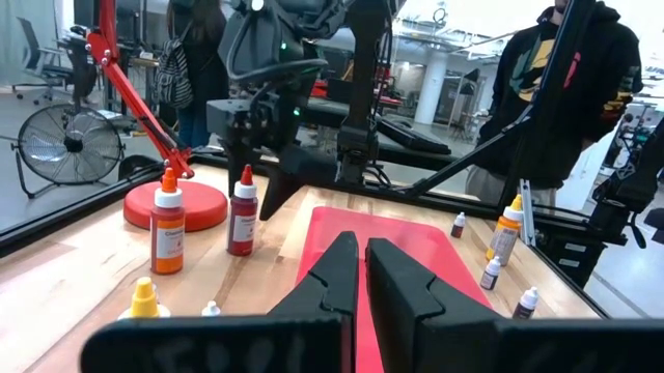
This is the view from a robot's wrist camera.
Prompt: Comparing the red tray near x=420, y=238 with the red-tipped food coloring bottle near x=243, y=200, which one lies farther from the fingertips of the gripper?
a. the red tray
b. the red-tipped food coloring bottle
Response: a

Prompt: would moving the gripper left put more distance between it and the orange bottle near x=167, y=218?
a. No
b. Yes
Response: a

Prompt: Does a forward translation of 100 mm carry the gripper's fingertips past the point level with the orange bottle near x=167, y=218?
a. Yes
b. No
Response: b

